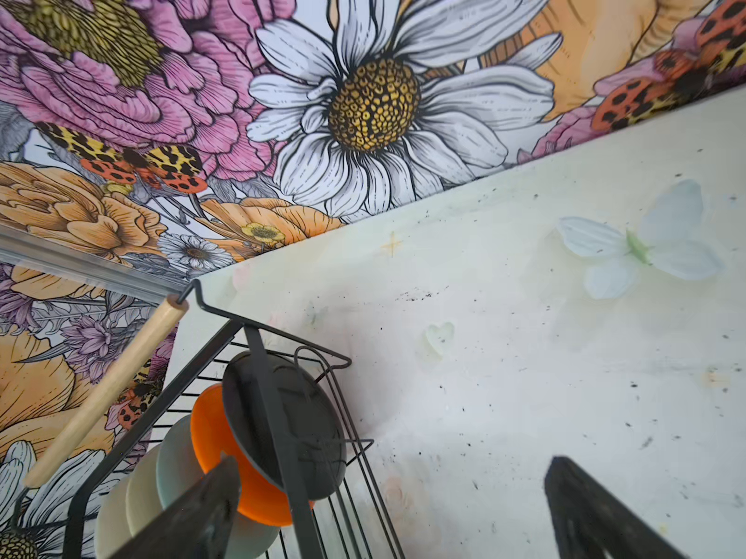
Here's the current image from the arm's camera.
With the black plate @ (314, 422) as the goal, is the required motion of the wooden handle @ (170, 311) to the left or to the right in the image? right
If the black plate @ (314, 422) were slid to the wooden handle @ (170, 311), which way would it move in the image, down or up? up
Determine whether the orange plate @ (214, 443) lies to the left or right of the gripper fingers in image coordinates. left
To place the orange plate @ (214, 443) at the wooden handle @ (170, 311), would a person move it down or up in the picture? up
